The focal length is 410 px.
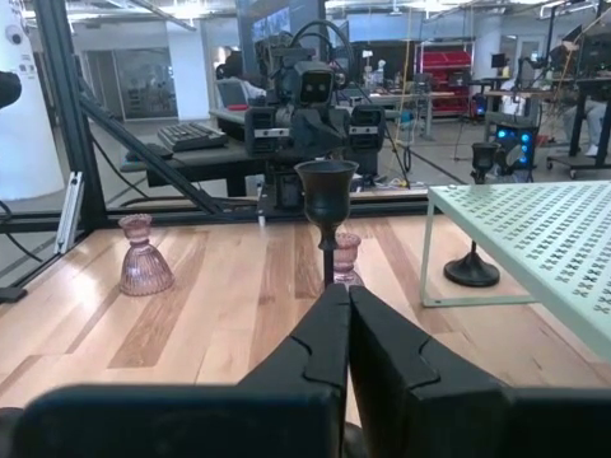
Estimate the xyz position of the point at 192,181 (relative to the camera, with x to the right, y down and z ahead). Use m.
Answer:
(-0.278, -0.118, 1.031)

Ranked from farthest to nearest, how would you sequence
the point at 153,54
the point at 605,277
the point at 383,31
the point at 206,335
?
1. the point at 383,31
2. the point at 153,54
3. the point at 206,335
4. the point at 605,277

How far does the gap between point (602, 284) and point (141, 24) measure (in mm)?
4457

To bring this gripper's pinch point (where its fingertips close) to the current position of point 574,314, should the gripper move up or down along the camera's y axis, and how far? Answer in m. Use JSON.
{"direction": "down", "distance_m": 0.023}

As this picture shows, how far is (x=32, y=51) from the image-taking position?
3.307 m

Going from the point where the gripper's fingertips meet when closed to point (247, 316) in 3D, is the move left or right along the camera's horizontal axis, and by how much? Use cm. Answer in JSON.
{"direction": "left", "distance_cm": 7.6}

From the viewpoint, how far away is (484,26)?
14.394 ft

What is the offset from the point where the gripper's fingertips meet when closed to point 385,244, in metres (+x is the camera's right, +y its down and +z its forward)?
(0.111, 0.005, 0.532)

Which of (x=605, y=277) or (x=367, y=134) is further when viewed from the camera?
(x=367, y=134)

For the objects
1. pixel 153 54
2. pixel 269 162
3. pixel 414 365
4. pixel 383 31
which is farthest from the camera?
pixel 383 31

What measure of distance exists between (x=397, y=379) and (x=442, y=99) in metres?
5.022

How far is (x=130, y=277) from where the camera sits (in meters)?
0.521

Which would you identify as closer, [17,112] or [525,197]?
[525,197]

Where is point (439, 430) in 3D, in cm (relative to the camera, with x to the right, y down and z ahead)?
(1.6, 2.4, 4.8)

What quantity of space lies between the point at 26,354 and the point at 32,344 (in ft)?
0.058

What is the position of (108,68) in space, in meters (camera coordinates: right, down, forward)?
(-1.863, -1.527, 3.939)

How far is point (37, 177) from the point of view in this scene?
3.512 metres

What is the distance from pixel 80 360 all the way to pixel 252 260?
0.260m

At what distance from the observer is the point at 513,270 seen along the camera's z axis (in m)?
0.258

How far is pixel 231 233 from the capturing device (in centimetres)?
70.8

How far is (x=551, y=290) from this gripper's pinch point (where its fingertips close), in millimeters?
164

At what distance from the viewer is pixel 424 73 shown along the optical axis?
4479 mm

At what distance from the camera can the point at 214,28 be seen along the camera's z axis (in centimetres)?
388.5

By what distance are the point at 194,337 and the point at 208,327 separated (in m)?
0.020

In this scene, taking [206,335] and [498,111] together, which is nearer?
[206,335]

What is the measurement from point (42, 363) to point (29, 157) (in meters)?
3.752

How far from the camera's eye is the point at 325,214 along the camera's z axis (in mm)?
212
